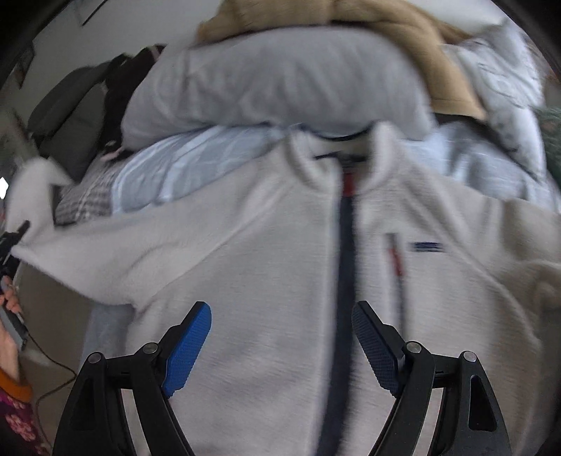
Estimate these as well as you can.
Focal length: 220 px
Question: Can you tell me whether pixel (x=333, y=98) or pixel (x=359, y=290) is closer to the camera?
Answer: pixel (x=359, y=290)

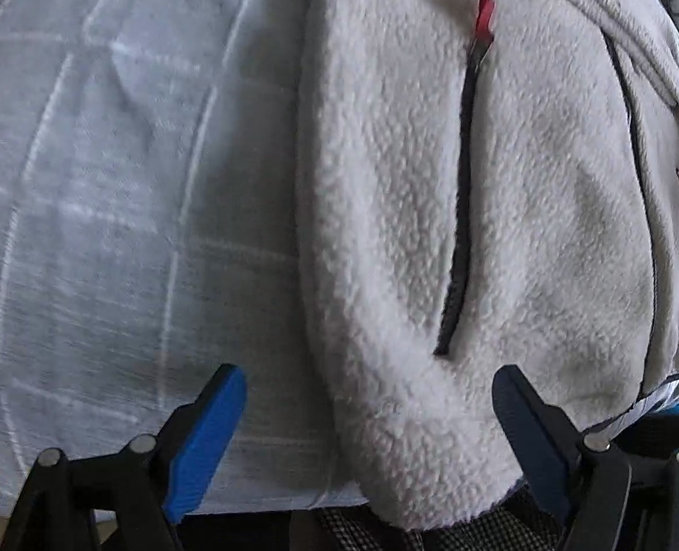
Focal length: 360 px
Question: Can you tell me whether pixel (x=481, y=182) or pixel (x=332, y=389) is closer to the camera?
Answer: pixel (x=332, y=389)

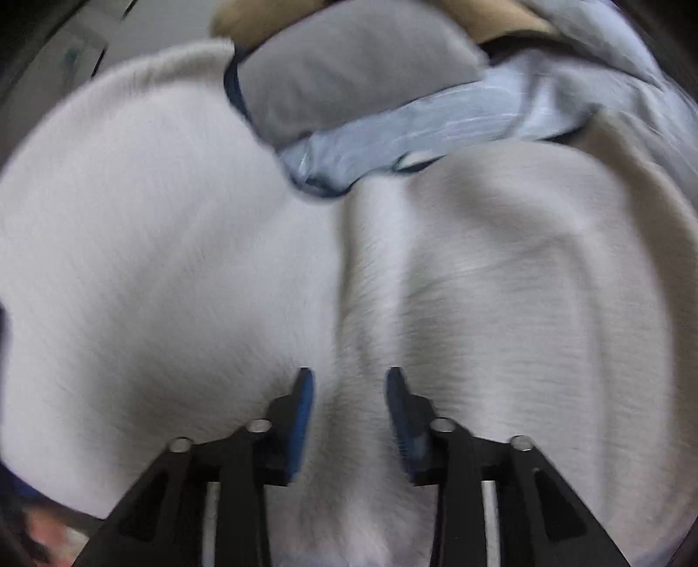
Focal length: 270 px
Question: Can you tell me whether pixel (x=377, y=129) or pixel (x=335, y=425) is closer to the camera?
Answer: pixel (x=335, y=425)

